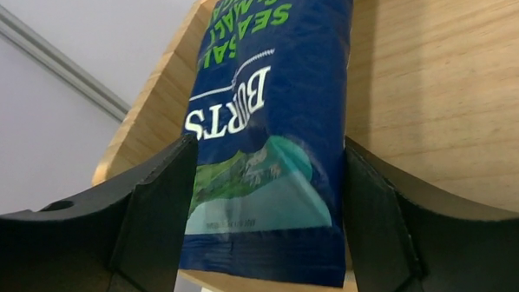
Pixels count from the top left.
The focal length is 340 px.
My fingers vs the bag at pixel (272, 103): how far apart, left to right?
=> Right by 0.4 cm
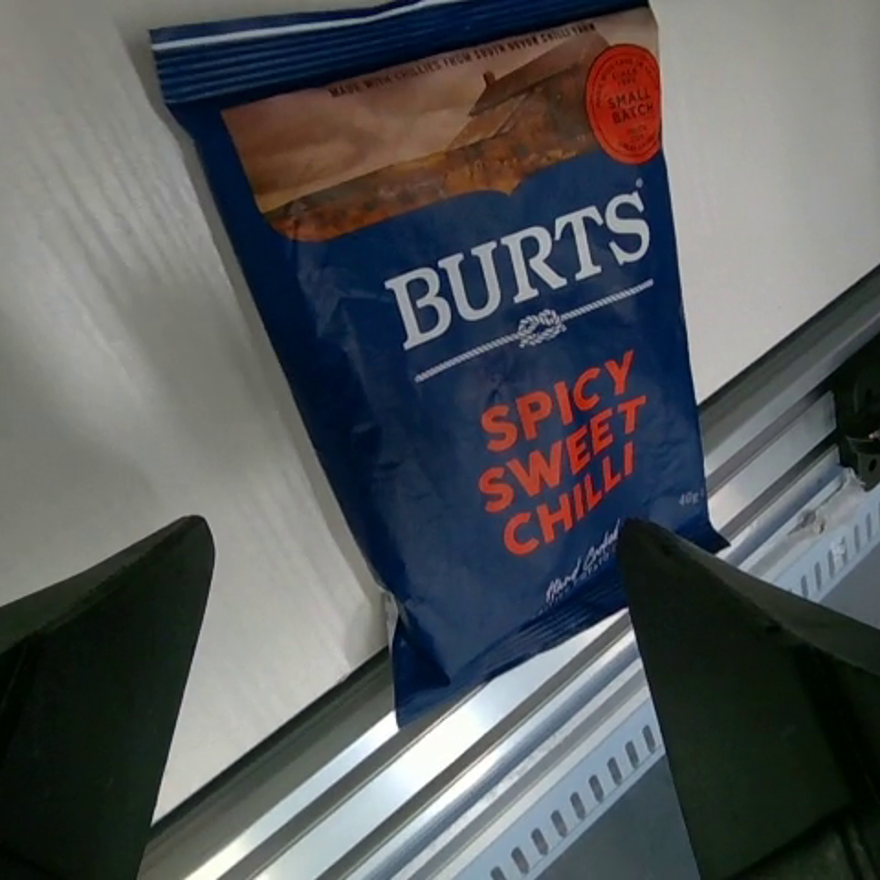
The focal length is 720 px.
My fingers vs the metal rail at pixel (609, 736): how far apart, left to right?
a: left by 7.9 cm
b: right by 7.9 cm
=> b: right by 7.9 cm
